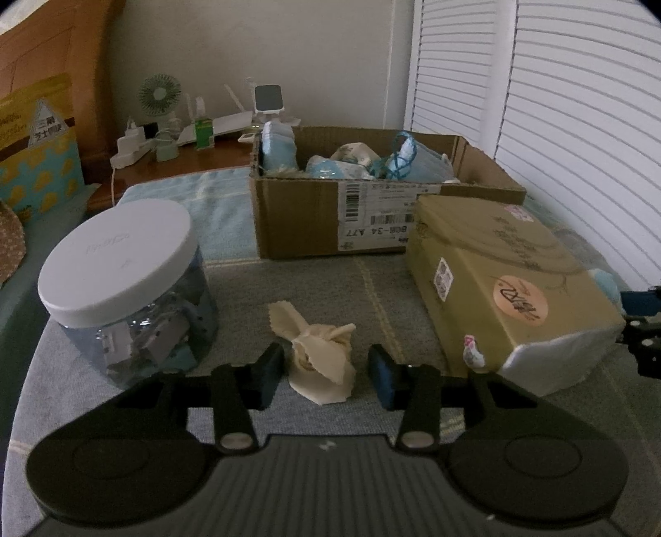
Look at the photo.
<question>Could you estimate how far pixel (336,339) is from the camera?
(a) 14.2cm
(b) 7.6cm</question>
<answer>(a)</answer>
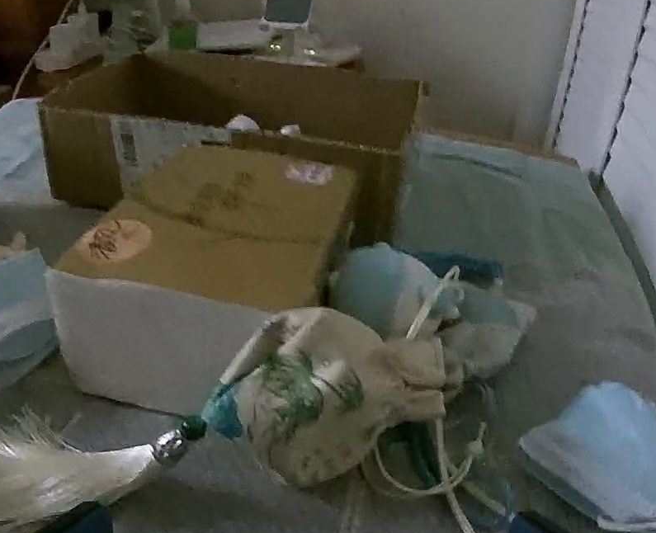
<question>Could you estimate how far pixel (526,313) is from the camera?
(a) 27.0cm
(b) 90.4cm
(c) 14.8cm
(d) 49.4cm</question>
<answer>(a)</answer>
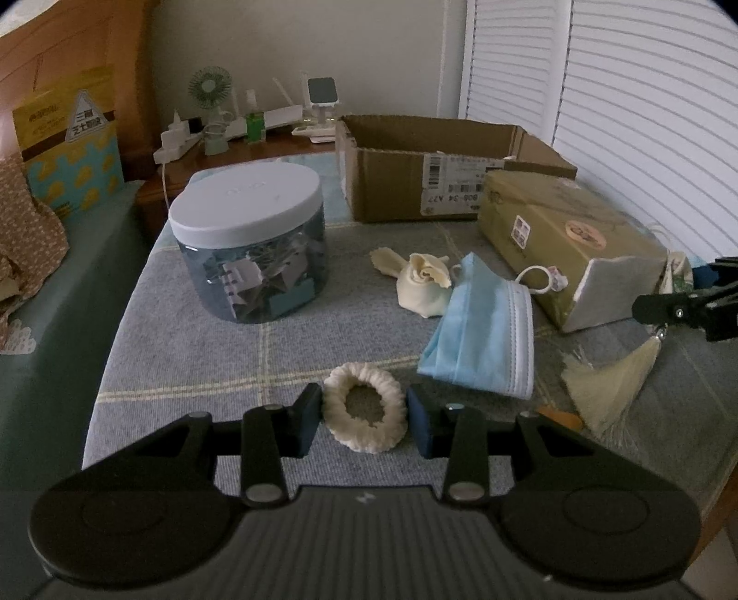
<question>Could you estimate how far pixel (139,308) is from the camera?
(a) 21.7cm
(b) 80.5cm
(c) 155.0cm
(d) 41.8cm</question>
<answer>(a)</answer>
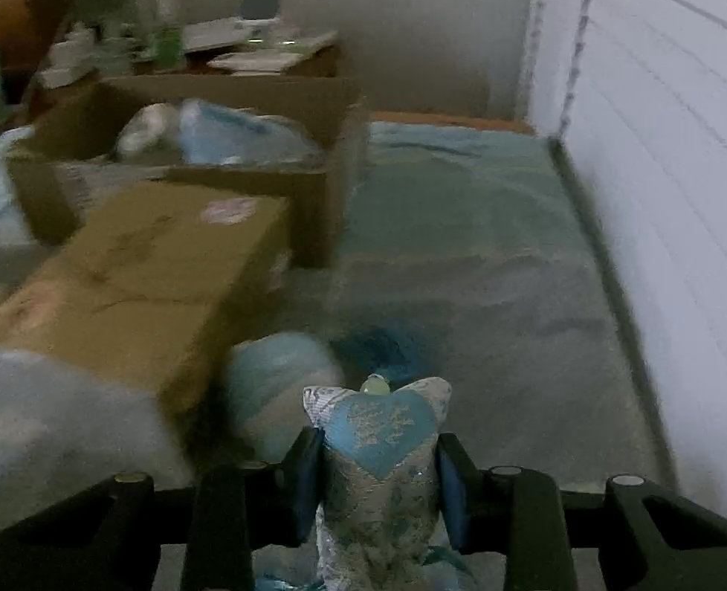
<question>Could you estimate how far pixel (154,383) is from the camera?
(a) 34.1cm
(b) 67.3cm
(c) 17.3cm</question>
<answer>(c)</answer>
